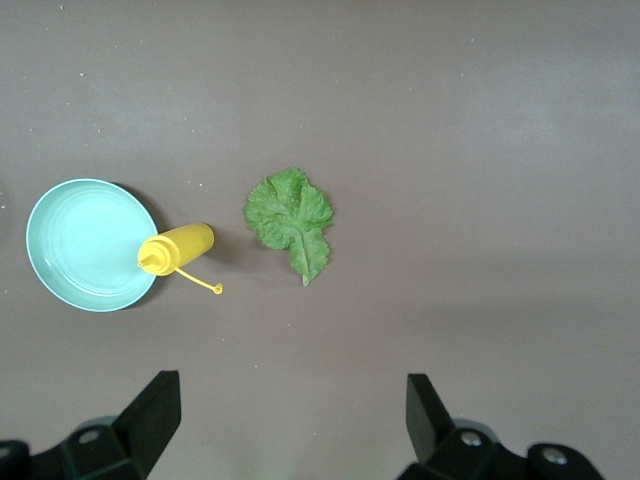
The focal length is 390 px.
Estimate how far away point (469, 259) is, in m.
0.573
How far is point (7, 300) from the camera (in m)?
0.606
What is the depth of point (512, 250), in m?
0.569
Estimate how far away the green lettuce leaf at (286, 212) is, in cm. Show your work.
Physical size ≈ 14.1 cm
Opposite edges: (259, 185), (328, 254)
Size in pixels = √((328 - 259)² + (254 - 185)²) = 98 px
Distance from the camera = focal length · physical size / size in pixels = 390 · 14.1 / 98 = 56.1 cm
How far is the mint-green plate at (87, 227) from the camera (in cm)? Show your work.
Physical size ≈ 19.7 cm
Opposite edges: (88, 310), (93, 179)
Size in pixels = √((93 - 88)² + (310 - 179)²) = 131 px
Distance from the camera = focal length · physical size / size in pixels = 390 · 19.7 / 131 = 58.6 cm
